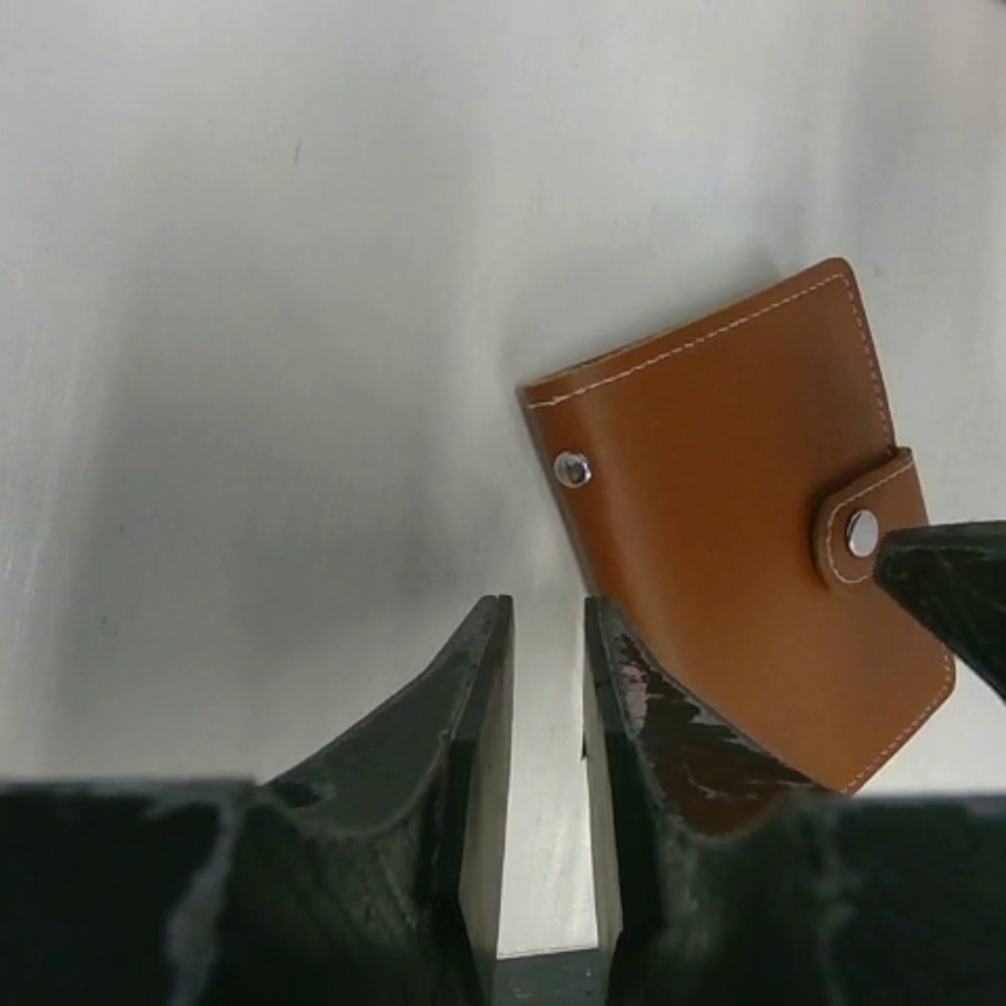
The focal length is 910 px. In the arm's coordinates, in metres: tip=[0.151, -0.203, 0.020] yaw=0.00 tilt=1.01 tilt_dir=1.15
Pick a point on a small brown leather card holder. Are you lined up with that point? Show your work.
Small brown leather card holder: pixel (732, 470)
Where the gripper would land if it went straight down: (508, 611)
Gap right in the image ≈ 0.040 m
Gap up in the image ≈ 0.025 m
Image right, in the arm's axes = (cos(yaw), sin(yaw)) = (cos(0.00), sin(0.00)) = (1.000, 0.000)
Image up, in the arm's axes = (-sin(yaw), cos(yaw)) = (0.000, 1.000)
Move = gap right · image right + gap up · image up = 0.040 · (1.000, 0.000) + 0.025 · (0.000, 1.000) = (0.040, 0.025) m
Target = tip + move = (0.151, -0.203) + (0.040, 0.025) = (0.191, -0.178) m
Length of the move = √(0.040² + 0.025²) = 0.047 m
Lined up (within 0.02 m)? 0.047 ≥ 0.02, so no
